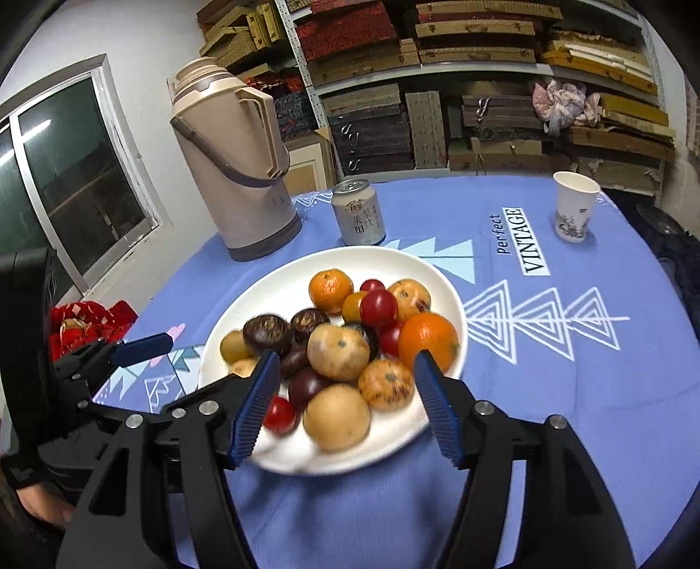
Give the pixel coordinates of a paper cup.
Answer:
(573,206)

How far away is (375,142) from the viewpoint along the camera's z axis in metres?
1.18

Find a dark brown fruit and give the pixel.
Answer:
(268, 335)

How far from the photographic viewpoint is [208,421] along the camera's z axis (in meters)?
0.07

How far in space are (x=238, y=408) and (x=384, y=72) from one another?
51.79 inches

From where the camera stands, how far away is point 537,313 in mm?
216

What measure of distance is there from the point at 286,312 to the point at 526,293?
273mm

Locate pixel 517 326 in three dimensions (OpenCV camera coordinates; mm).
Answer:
(163, 36, 216)

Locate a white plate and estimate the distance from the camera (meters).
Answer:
[258, 302], 0.315 meters

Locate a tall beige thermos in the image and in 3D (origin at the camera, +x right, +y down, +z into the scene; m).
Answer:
(236, 175), at (-0.161, -0.167, 0.351)

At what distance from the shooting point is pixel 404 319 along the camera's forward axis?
8.70 inches

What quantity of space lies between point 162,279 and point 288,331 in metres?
1.31

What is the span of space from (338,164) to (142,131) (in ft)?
3.60

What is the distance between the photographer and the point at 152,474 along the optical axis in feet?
0.17

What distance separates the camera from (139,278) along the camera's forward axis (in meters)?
1.05

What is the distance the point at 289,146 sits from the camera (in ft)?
4.06

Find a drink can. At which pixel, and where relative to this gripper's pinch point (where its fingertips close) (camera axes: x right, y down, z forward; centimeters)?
(359, 212), offset (1.7, -13.6, 21.9)

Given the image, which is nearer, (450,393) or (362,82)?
(450,393)

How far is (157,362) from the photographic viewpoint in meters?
0.31

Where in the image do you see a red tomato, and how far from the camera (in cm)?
[379,307], 20.6 cm

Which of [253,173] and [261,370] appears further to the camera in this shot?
[253,173]

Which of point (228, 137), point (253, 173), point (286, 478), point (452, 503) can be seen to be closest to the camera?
point (452, 503)

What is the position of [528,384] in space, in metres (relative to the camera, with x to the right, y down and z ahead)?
(0.148, 0.078, 0.171)
